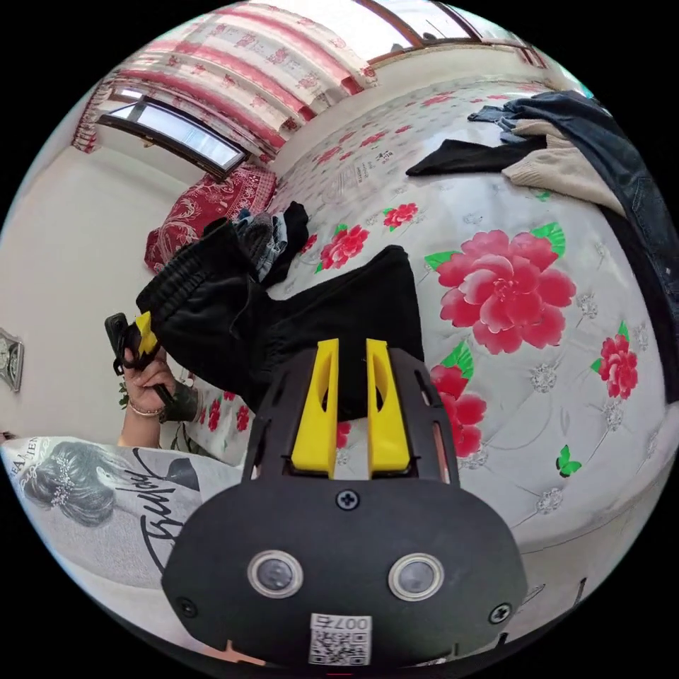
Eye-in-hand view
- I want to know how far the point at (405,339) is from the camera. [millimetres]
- It's 418 mm away.
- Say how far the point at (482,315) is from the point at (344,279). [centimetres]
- They're about 38.5 cm apart.
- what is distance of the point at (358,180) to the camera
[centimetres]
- 84.0 cm from the camera.
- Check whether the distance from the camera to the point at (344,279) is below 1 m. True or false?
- True.
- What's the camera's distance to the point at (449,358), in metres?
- It's about 0.353 m away.
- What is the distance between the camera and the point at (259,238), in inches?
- Around 32.0 in.
